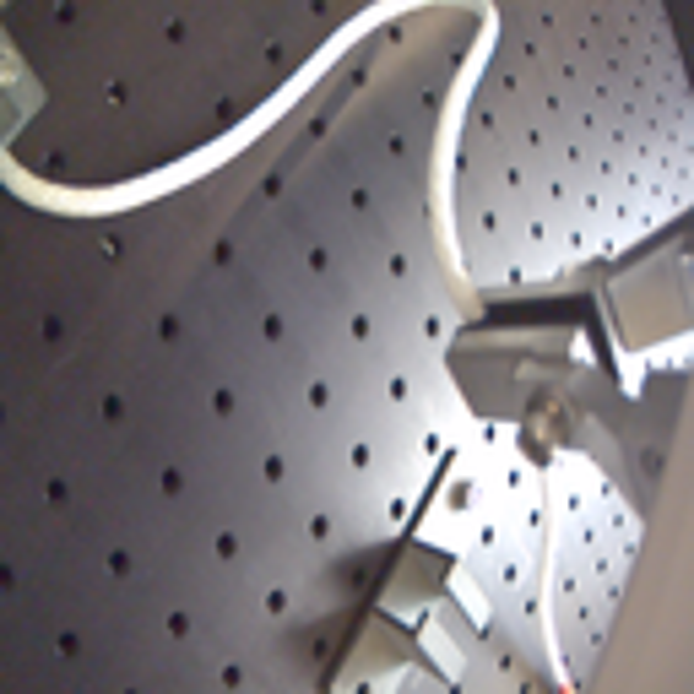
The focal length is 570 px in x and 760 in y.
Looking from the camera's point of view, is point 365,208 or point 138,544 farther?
point 365,208

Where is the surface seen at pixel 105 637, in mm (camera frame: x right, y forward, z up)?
(-74, 152, -64)

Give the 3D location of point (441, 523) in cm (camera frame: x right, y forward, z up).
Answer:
(3.6, 22.4, -5.2)

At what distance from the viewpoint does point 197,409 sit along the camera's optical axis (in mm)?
169

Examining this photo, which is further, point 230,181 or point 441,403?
point 441,403

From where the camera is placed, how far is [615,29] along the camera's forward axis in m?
0.316

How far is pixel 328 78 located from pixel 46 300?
0.364 feet

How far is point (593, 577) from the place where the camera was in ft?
0.992

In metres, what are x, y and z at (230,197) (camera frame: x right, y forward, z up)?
(-0.038, 0.174, 0.036)

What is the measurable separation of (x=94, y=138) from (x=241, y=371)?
7.0cm

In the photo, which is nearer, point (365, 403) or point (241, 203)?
point (241, 203)

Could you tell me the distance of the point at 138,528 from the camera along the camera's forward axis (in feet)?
0.519

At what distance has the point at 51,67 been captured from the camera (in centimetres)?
14.0

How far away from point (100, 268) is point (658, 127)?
1.189 ft

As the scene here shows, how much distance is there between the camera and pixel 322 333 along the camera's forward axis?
19.5cm

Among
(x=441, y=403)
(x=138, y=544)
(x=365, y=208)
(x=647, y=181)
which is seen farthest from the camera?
(x=647, y=181)

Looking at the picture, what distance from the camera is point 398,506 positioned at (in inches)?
8.77

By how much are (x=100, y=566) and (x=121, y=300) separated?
5.9cm

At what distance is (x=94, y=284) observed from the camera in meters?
0.150

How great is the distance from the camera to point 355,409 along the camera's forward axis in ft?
0.666

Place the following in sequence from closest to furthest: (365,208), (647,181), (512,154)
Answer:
(365,208), (512,154), (647,181)

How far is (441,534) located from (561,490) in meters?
0.091

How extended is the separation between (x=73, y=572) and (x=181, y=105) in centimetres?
11.0
